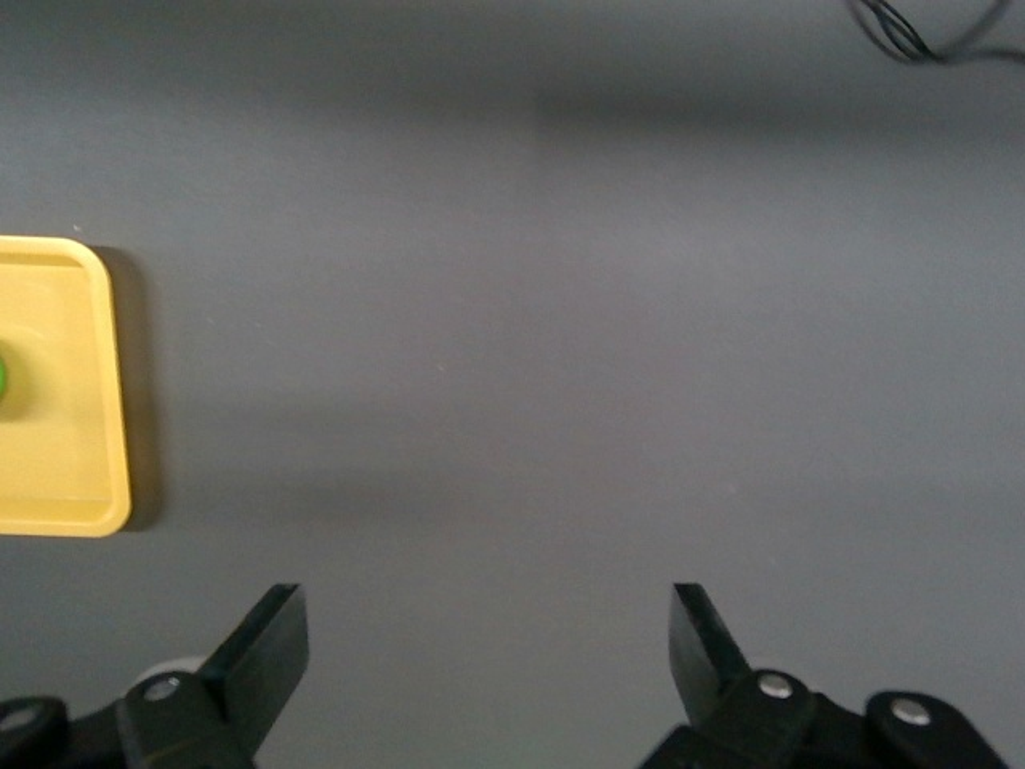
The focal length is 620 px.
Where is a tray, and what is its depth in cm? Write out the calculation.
Pixel: (56, 386)
Endpoints: (65, 239), (65, 535)
Apparent span = 535 − 239 = 296 px
Actual span ≈ 26.7 cm
Distance = focal length × actual span ÷ apparent span = 620 × 26.7 ÷ 296 = 55.9 cm
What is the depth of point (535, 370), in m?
0.556
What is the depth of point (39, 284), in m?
0.540
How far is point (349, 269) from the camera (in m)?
0.539
